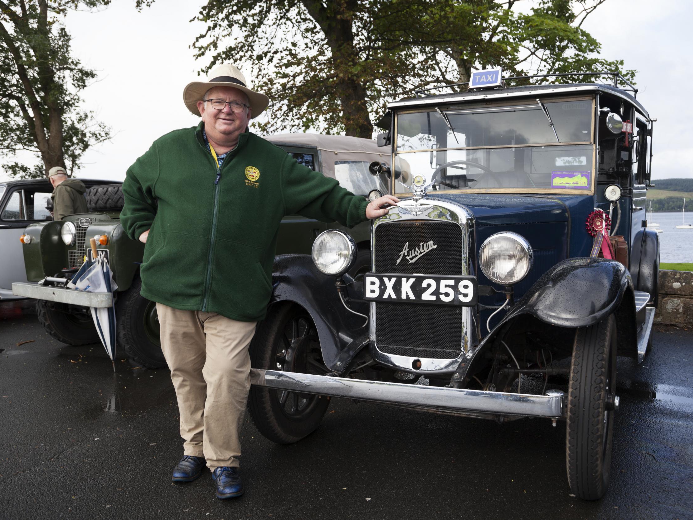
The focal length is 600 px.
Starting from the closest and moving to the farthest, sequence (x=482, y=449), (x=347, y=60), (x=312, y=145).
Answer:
(x=482, y=449)
(x=312, y=145)
(x=347, y=60)

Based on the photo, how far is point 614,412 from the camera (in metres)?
3.62

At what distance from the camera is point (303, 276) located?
3.24 m

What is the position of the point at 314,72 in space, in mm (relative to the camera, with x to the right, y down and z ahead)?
(-675, -3927, 12498)

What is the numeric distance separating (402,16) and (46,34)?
7353 millimetres

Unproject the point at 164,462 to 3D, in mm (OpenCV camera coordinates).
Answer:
(-957, 1066, 3142)

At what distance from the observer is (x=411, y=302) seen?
2.97 metres

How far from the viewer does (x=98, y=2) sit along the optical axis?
1229cm

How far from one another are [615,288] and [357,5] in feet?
38.3

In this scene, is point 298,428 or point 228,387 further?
point 298,428

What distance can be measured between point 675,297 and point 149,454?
17.8 feet

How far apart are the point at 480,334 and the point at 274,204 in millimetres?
1204

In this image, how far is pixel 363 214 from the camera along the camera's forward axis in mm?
2980

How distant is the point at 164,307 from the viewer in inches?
110

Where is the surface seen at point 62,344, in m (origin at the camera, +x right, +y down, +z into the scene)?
(-2.89, 0.86, 6.09)

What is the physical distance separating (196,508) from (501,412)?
4.59 feet

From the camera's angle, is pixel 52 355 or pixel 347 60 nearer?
pixel 52 355

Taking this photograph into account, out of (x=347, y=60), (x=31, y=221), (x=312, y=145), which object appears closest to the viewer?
(x=312, y=145)

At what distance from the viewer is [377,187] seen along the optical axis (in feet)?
22.6

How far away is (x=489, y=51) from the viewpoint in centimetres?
1352

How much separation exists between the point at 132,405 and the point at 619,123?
3714 mm

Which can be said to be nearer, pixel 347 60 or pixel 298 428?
pixel 298 428

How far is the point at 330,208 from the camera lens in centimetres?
303
